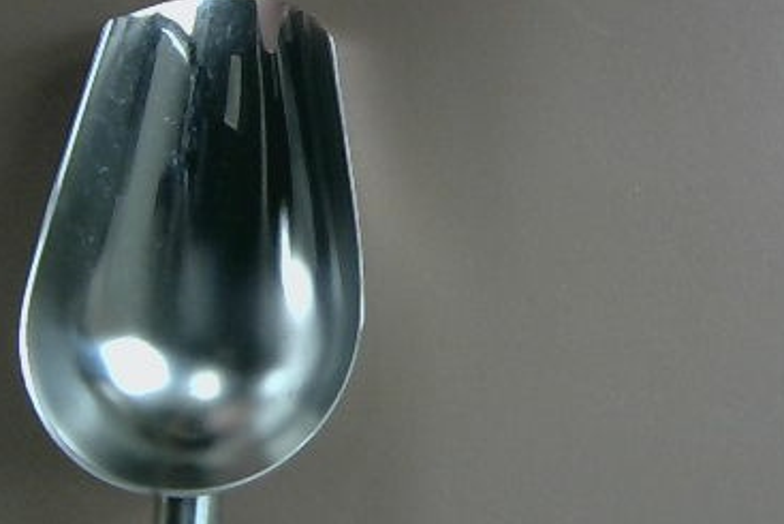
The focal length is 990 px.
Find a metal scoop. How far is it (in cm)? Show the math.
Position in the image: (197, 259)
Opposite edges: (29, 279), (355, 357)
Size in pixels = √((355 − 29)² + (357 − 279)²) = 335 px
True size ≈ 9.6 cm
Distance from the camera = focal length × true size / size in pixels = 990 × 9.6 / 335 = 28.4 cm
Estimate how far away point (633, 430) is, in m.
0.32
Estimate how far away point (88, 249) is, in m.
0.29
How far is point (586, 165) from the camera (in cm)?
31.9
